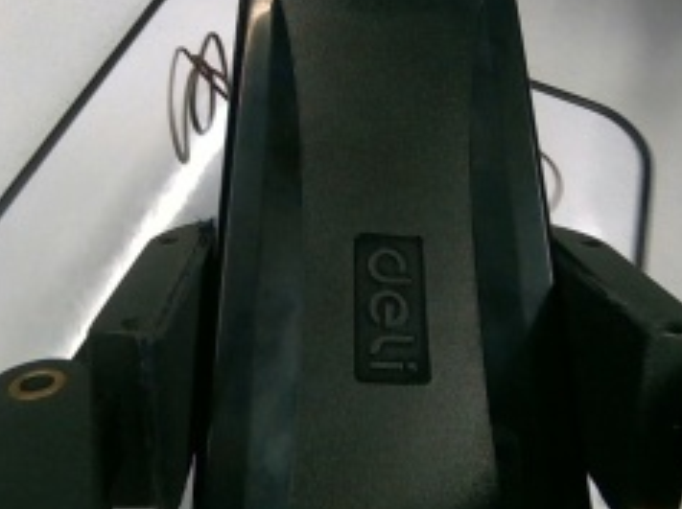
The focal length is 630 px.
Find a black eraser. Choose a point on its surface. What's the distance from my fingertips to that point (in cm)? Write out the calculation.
Where the fingertips would meet: pixel (370, 271), depth ~ 11.4 cm
Black eraser: pixel (375, 289), depth ~ 7.7 cm
Ahead = object depth - fingertip depth = 7.7 - 11.4 = -3.7 cm
Right of the fingertips ~ -0.2 cm
Down from the fingertips ~ 0.0 cm
Total distance = sqrt(ahead**2 + right**2 + down**2) = sqrt((-3.7)**2 + (-0.2)**2 + 0.0**2) = 3.7 cm
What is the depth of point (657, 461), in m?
0.066
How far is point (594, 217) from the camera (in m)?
0.177
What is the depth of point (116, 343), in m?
0.063
